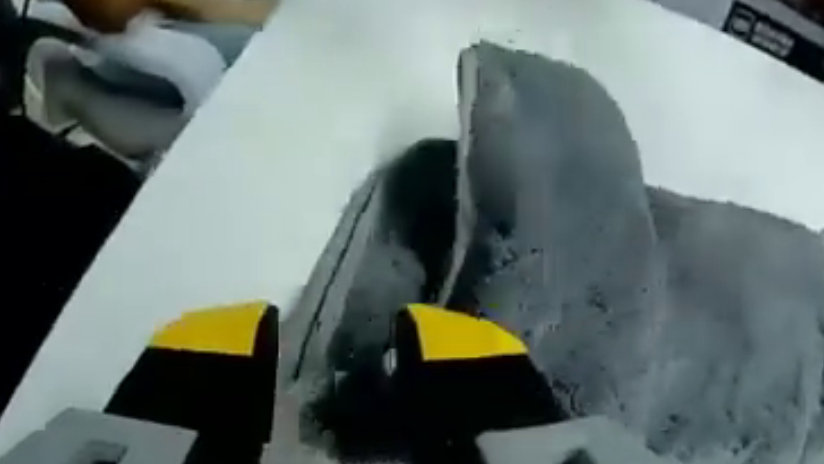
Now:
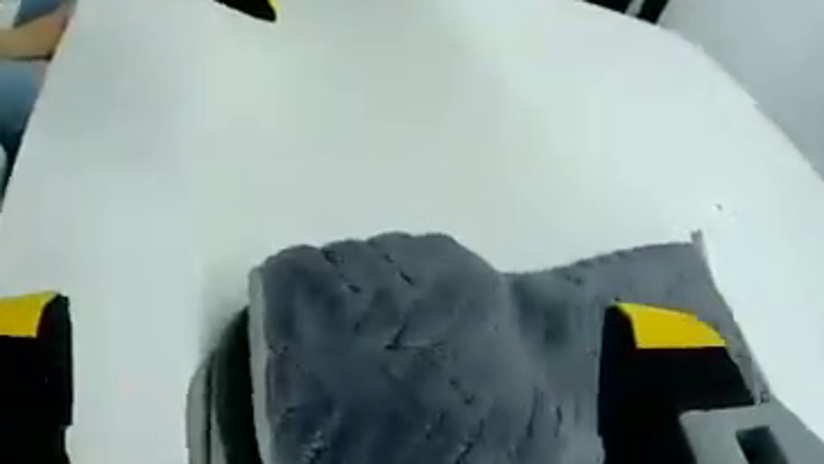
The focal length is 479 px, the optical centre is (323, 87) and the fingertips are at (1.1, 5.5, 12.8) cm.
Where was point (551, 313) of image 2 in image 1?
[668, 213]
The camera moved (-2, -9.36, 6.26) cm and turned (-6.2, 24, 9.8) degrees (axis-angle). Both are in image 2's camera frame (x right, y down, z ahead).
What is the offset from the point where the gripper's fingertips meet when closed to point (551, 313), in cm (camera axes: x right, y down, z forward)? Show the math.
Match in image 1: (668, 213)
Lens distortion: too large to triangulate
Depth ≈ 22.0 cm
Right of the camera ≈ 12.5 cm
Down from the camera ≈ 12.4 cm
Offset = (right, down, depth) − fingertips = (12.5, 12.4, 22.0) − (1.1, 5.5, 12.8) = (11.4, 6.9, 9.2) cm
If I closed now, would that point be between the fingertips? no
